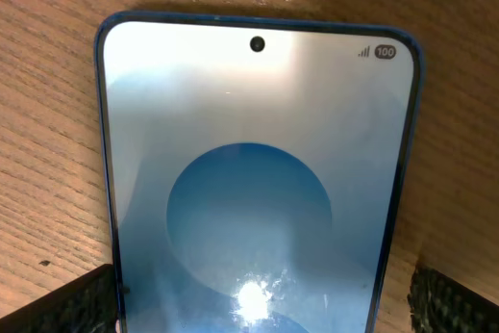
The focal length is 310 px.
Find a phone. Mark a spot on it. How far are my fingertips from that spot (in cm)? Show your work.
Where the fingertips would meet: pixel (267, 284), depth ≈ 9.5 cm
Phone: pixel (259, 107), depth ≈ 7.8 cm
Forward = object depth − fingertip depth = 7.8 − 9.5 = -1.7 cm
Right of the fingertips ≈ -0.2 cm
Down from the fingertips ≈ -5.0 cm
Total distance = √(forward² + right² + down²) = √((-1.7)² + (-0.2)² + (-5.0)²) = 5.3 cm
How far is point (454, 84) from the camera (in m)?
0.080
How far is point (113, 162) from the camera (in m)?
0.083
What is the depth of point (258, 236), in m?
0.088
